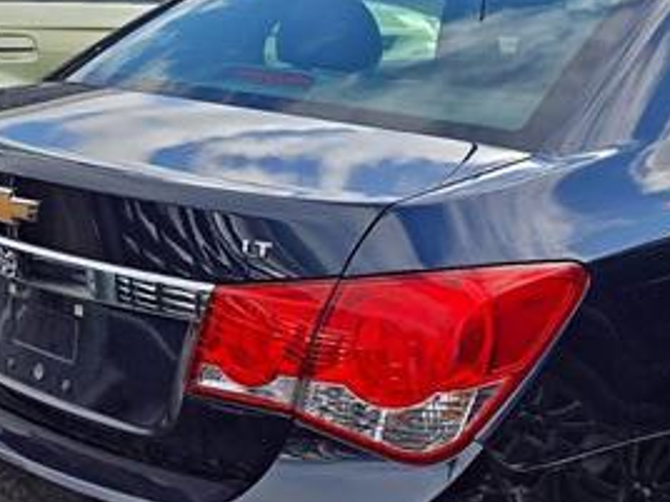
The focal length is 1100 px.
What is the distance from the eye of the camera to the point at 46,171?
72.7 inches

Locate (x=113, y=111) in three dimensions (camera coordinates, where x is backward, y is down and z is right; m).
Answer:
(-2.16, -0.26, -0.41)

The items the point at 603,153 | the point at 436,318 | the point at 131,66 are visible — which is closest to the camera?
the point at 436,318

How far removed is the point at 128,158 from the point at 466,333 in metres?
0.66

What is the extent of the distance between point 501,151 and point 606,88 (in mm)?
270

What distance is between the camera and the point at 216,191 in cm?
167

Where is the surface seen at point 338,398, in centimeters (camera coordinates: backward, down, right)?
(-153, 21, 1)

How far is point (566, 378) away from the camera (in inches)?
61.9

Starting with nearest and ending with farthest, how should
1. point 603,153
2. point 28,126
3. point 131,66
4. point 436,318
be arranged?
point 436,318 → point 603,153 → point 28,126 → point 131,66

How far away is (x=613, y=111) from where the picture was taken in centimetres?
188

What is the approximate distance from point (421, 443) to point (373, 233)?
30 cm

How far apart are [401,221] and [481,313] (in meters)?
0.17

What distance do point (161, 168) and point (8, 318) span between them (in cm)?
40

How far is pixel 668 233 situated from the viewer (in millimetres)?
1732

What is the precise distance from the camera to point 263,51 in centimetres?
243

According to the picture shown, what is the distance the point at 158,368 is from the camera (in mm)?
1688

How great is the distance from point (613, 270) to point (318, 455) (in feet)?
1.71

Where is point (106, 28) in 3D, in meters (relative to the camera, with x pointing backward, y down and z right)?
(-4.86, -0.93, -0.94)

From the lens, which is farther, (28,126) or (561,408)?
(28,126)

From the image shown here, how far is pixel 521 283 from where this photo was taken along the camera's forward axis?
60.9 inches

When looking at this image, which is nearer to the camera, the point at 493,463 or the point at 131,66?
the point at 493,463

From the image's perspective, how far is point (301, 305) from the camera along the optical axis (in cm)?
154

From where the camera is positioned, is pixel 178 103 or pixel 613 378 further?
pixel 178 103
